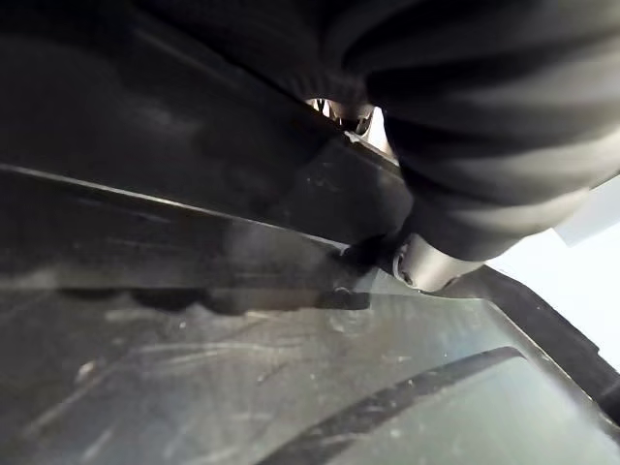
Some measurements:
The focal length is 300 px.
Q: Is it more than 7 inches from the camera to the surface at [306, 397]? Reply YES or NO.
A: NO
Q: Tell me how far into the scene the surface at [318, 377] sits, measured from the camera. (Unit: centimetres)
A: 9.4 centimetres
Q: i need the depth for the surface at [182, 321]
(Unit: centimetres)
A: 8.4 centimetres
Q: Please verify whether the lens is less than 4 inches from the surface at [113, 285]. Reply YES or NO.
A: YES
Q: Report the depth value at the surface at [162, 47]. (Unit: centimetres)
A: 7.5 centimetres
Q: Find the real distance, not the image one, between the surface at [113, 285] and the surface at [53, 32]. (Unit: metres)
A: 0.060 metres
